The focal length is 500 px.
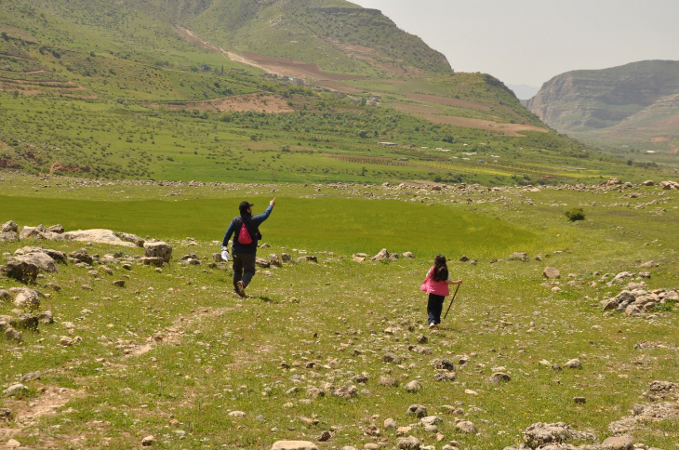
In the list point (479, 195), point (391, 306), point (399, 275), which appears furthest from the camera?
point (479, 195)

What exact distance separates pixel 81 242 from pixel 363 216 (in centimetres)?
3552

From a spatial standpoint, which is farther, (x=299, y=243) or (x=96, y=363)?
(x=299, y=243)

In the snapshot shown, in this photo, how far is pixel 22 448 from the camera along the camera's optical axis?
7.99 meters

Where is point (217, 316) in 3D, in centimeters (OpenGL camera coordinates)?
(-437, -327, -1786)

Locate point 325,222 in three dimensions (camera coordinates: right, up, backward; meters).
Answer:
(-1.55, 0.25, -53.69)

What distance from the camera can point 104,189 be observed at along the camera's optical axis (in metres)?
75.6

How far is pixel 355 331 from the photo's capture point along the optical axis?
60.1ft

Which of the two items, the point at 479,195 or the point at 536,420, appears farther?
the point at 479,195

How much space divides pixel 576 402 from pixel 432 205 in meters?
54.6

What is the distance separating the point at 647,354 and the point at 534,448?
9116mm

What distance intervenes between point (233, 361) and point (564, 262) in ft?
92.1

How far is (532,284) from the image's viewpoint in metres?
29.6

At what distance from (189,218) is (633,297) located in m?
41.6

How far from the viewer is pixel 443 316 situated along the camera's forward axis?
22.1m

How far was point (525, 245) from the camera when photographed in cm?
4441

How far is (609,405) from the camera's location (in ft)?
39.2

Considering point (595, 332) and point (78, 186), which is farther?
point (78, 186)

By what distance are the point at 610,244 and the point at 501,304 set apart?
68.8 ft

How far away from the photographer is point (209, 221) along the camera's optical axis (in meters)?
50.7

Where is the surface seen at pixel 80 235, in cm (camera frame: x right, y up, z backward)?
(-1421, -59, -2744)

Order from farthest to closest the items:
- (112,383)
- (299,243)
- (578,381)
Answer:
1. (299,243)
2. (578,381)
3. (112,383)

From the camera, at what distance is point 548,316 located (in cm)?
2250
